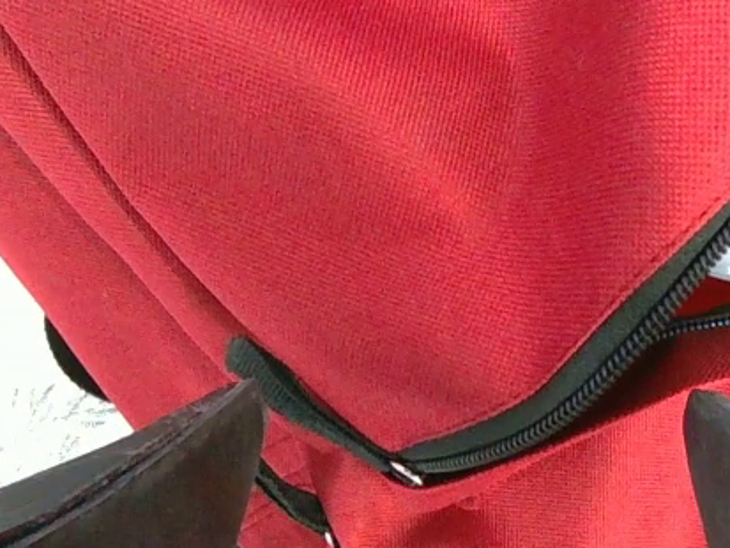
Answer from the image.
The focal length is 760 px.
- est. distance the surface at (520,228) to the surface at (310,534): 0.120 m
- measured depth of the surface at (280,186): 0.162 m
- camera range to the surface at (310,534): 0.220 m
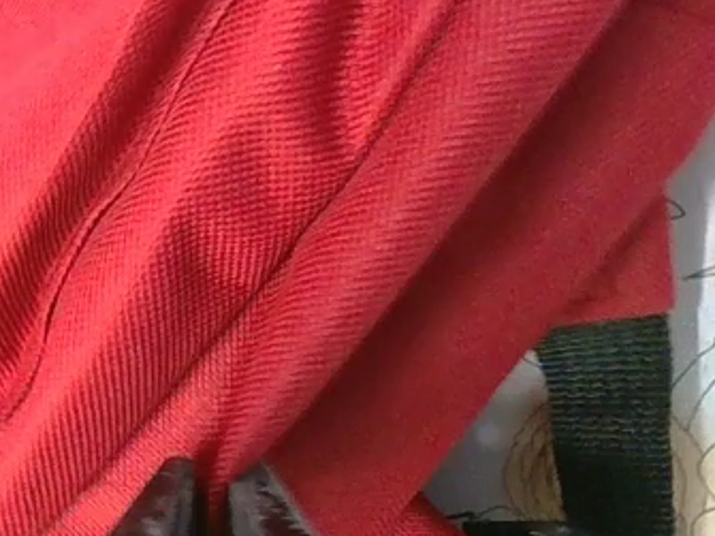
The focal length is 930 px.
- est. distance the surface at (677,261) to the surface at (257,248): 0.087 m
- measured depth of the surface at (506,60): 0.125 m
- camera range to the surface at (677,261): 0.176 m
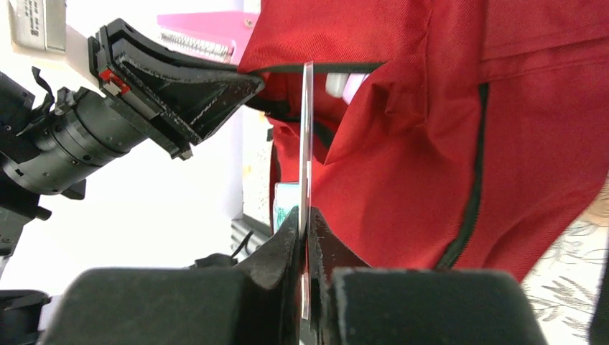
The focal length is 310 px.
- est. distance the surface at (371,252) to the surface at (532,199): 0.110 m
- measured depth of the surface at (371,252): 0.228 m
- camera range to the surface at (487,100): 0.167 m
